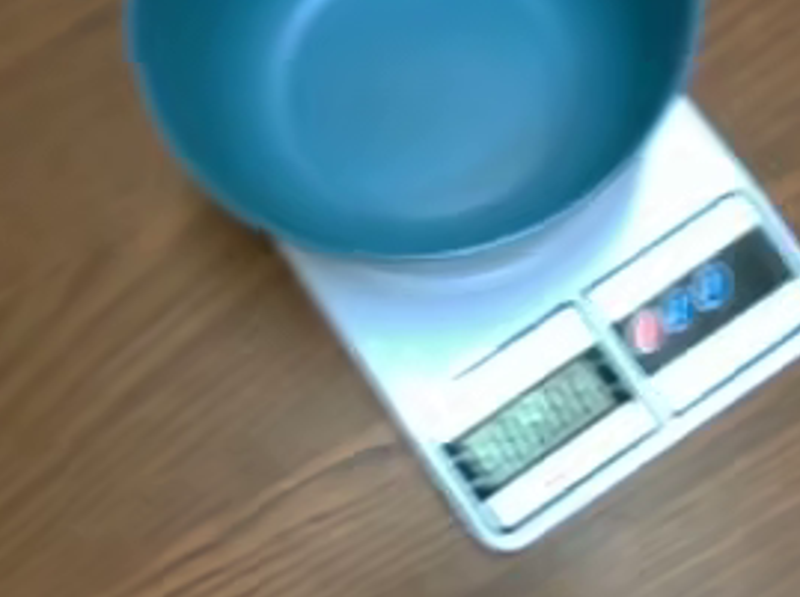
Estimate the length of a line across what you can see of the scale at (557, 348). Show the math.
Physical span ≈ 15.5 cm
Opposite edges: (390, 408), (747, 172)
Apparent span = √((747 − 390)² + (408 − 172)²) = 428 px
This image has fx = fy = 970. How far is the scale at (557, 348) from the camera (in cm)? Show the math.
Distance from the camera = focal length × physical span ÷ apparent span = 970 × 15.5 ÷ 428 = 35.1 cm
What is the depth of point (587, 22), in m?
0.340
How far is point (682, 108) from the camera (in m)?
0.355
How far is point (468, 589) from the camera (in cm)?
35.3
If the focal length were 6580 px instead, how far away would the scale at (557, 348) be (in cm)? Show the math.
Distance from the camera = focal length × physical span ÷ apparent span = 6580 × 15.5 ÷ 428 = 238.3 cm
